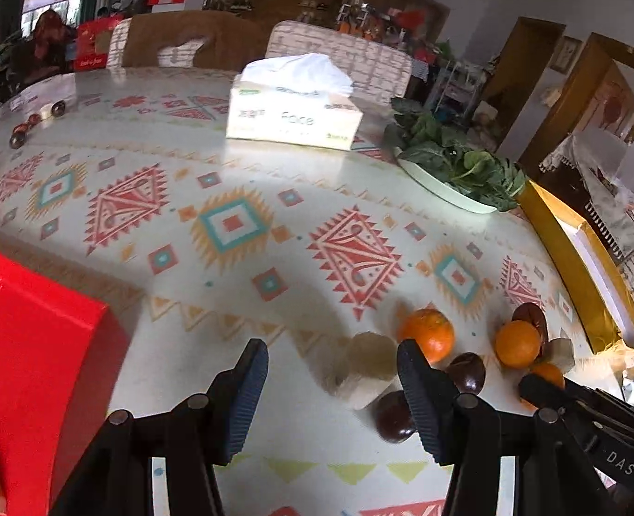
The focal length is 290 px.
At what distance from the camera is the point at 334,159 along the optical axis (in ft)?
0.97

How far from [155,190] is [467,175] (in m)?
0.32

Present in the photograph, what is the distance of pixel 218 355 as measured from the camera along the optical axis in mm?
133

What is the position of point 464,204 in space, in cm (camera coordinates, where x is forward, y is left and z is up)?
(29.2, -16.7, 6.3)

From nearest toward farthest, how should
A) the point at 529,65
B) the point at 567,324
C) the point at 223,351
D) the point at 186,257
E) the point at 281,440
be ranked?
the point at 281,440 → the point at 223,351 → the point at 186,257 → the point at 567,324 → the point at 529,65

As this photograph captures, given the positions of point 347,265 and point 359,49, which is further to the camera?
point 359,49

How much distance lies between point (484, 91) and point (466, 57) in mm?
950

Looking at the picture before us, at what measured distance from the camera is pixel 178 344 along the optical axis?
13.1 centimetres

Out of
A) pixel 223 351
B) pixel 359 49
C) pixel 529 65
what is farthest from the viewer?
pixel 529 65

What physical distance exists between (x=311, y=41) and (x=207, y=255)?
72.3 centimetres

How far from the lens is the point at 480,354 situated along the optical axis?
173 millimetres

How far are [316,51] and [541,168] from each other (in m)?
1.61

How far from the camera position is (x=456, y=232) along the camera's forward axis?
0.27m

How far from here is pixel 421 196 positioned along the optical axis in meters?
0.29

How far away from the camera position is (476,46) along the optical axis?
2.88m

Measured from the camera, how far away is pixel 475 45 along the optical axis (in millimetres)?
2919

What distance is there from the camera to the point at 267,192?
0.749ft

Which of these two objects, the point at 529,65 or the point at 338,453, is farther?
the point at 529,65

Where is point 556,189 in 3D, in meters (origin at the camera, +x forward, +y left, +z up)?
(1.221, -1.413, 0.433)

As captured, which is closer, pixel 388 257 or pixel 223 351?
pixel 223 351

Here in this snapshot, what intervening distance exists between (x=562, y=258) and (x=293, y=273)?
1.197 ft

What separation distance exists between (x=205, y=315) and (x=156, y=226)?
3.12 inches

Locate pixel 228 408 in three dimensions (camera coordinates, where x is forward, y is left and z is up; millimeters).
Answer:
(69, 25, -41)
